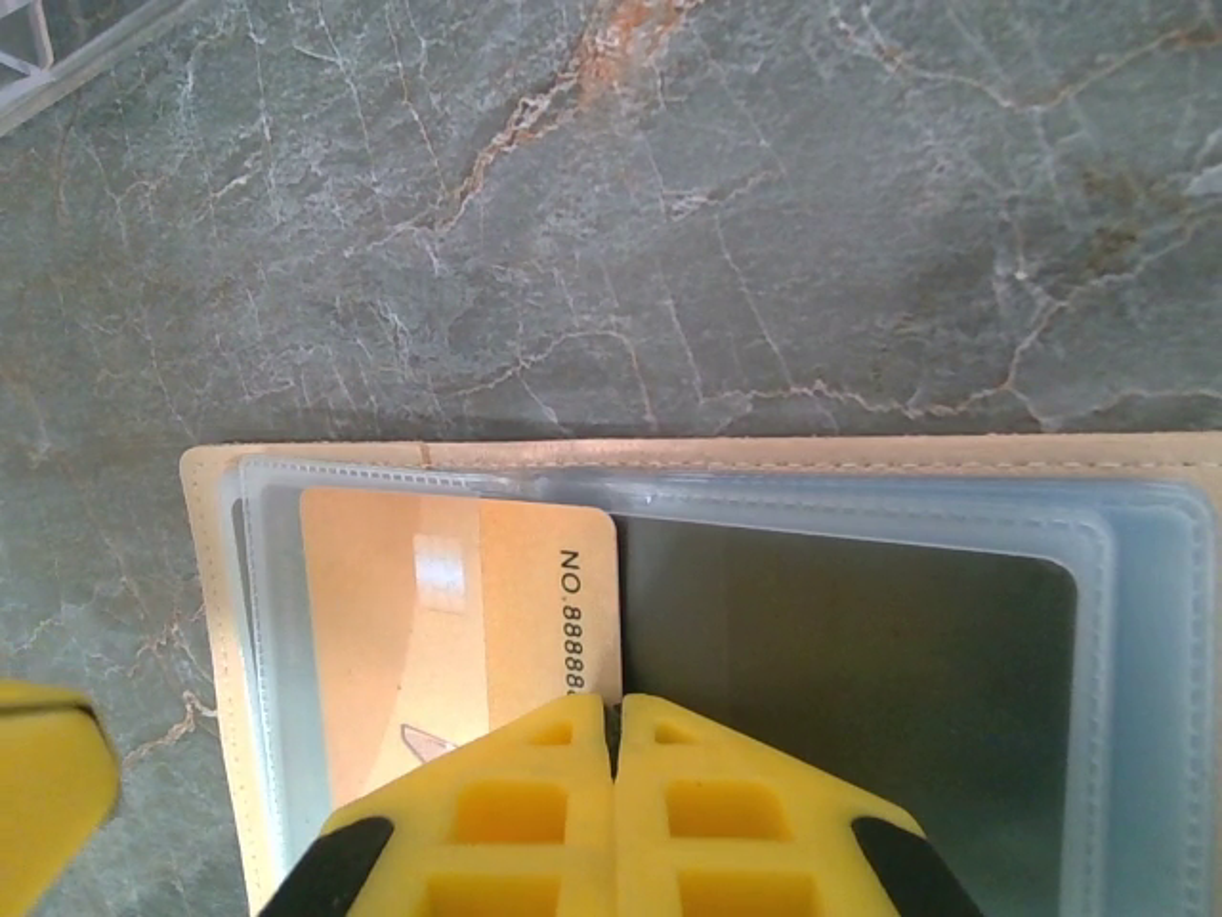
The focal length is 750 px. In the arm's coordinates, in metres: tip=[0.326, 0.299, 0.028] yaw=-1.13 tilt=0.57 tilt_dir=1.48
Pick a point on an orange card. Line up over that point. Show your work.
Orange card: at (449, 650)
Where the gripper would land: (656, 698)
Offset right in the picture ≈ -0.027 m
Offset up in the picture ≈ 0.005 m
Picture right, in the arm's axes = (cos(yaw), sin(yaw)) = (cos(-1.13), sin(-1.13)) = (0.427, -0.904)
Picture up, in the arm's axes = (-sin(yaw), cos(yaw)) = (0.904, 0.427)
Move = offset right × picture right + offset up × picture up = -0.027 × (0.427, -0.904) + 0.005 × (0.904, 0.427) = (-0.007, 0.027) m
New position = tip + move = (0.326, 0.299) + (-0.007, 0.027) = (0.319, 0.326) m
Length of the move = √((-0.007)² + 0.027²) = 0.028 m
Already lined up (within 0.02 m)? 0.028 ≥ 0.02, so no
